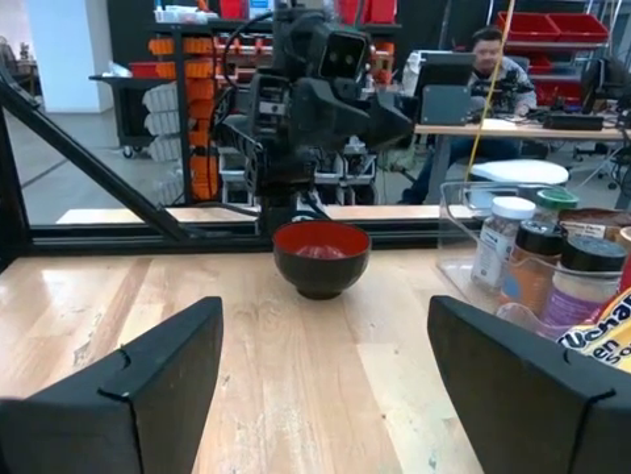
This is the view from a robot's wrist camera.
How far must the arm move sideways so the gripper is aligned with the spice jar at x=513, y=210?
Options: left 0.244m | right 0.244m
right 0.244m
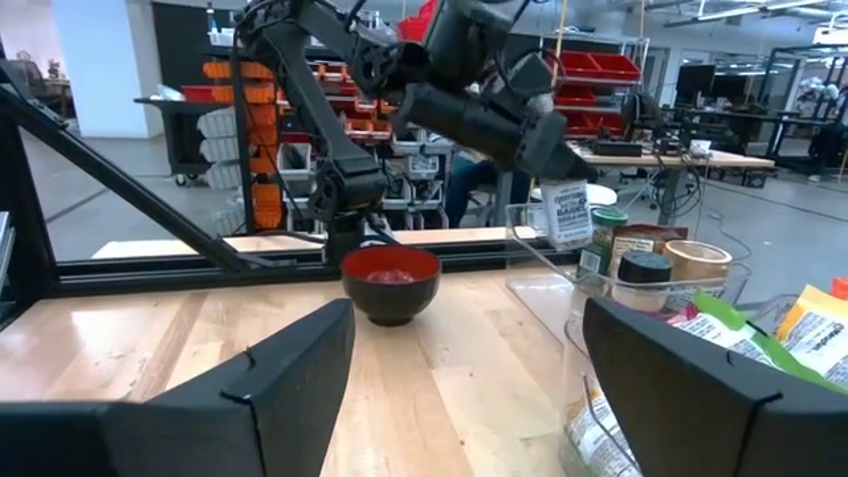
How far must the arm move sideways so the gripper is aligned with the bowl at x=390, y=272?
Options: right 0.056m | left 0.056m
left 0.056m
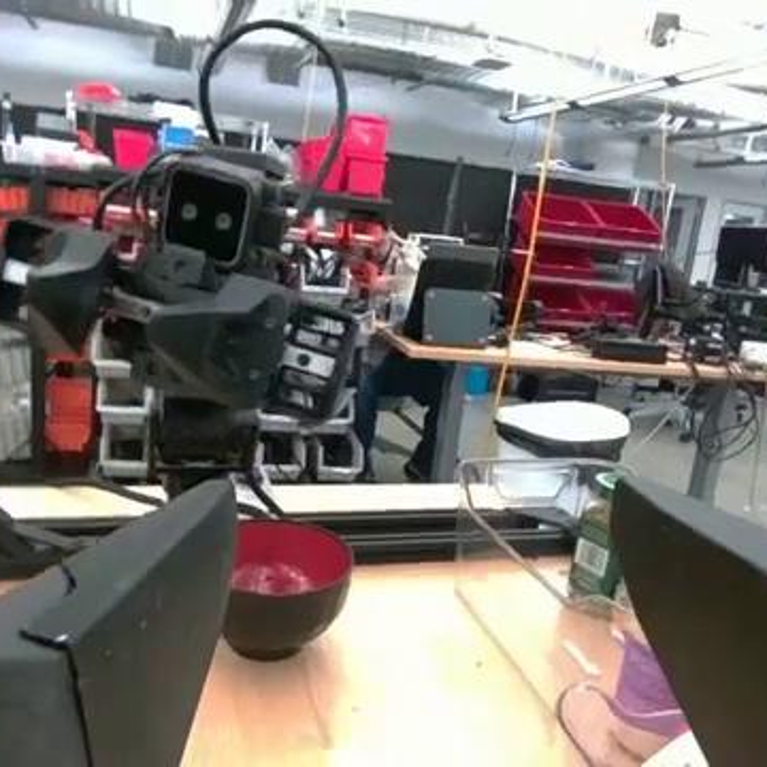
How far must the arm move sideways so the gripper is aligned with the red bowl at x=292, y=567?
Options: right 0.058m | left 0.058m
left 0.058m
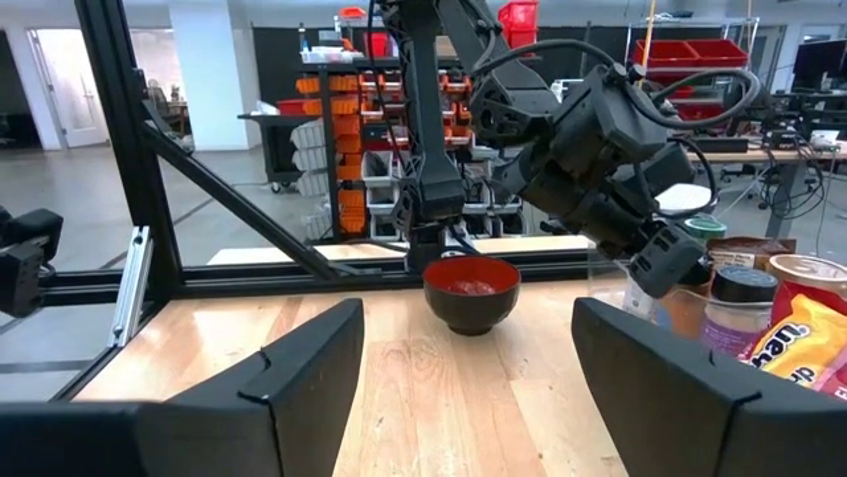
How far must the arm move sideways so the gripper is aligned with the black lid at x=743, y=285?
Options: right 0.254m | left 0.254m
right 0.254m
